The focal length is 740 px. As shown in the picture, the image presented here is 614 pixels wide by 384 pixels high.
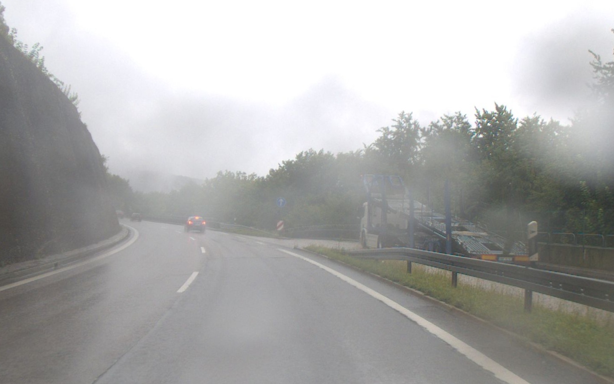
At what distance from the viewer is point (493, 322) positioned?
10367 mm

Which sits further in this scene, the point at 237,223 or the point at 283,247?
the point at 237,223

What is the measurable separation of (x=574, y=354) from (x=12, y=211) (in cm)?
1972

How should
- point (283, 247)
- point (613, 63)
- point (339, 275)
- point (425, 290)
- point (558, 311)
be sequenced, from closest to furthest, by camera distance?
point (558, 311), point (425, 290), point (339, 275), point (613, 63), point (283, 247)

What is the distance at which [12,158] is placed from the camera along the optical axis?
24.9 m

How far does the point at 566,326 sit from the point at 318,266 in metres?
15.1

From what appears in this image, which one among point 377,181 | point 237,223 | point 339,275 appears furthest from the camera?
point 237,223

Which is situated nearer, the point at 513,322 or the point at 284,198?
the point at 513,322

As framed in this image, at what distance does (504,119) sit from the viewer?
66.5 meters

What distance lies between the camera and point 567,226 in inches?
1322

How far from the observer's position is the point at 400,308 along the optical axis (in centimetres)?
1269

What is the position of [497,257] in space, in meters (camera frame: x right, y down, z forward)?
(6.70, 2.22, 26.13)

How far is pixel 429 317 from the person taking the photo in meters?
11.6

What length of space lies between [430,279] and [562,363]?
8696 millimetres

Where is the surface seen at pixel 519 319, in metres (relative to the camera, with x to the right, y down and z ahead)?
(2.88, 1.65, 10.02)

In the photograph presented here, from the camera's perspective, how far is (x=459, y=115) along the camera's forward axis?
2683 inches

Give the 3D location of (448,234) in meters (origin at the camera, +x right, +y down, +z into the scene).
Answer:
(5.54, 1.58, 28.99)

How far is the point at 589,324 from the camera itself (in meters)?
9.17

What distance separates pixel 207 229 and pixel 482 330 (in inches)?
2436

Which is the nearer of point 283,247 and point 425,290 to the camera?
point 425,290

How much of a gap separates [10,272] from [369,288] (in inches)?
384

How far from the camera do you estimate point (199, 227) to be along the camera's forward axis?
232 ft

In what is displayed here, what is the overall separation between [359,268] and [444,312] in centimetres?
1013
